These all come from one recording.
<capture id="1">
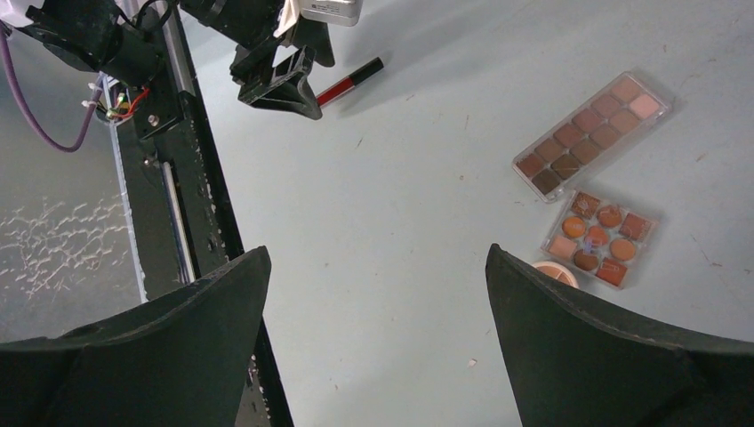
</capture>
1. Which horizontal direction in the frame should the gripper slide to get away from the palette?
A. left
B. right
A. left
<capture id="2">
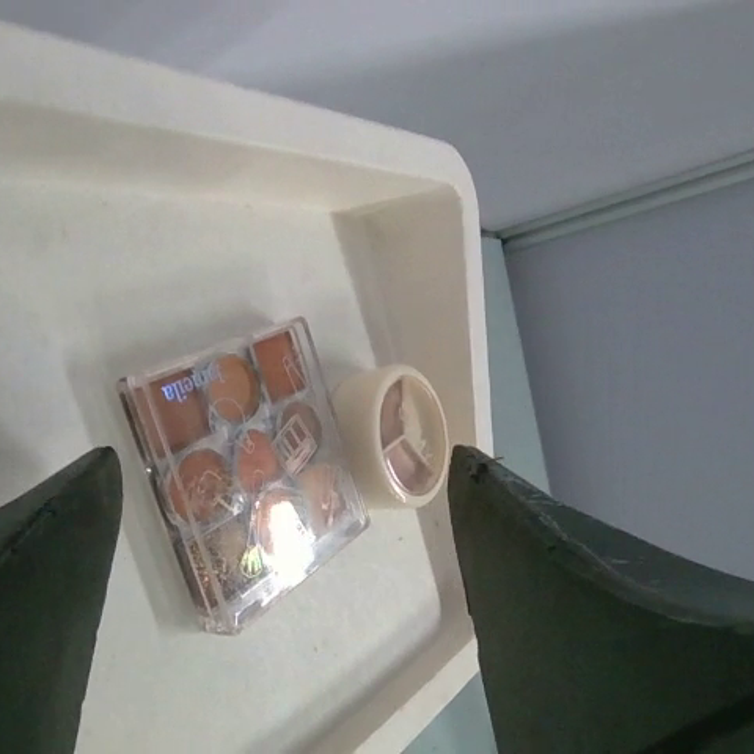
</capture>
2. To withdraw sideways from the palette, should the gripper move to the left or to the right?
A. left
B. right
B. right
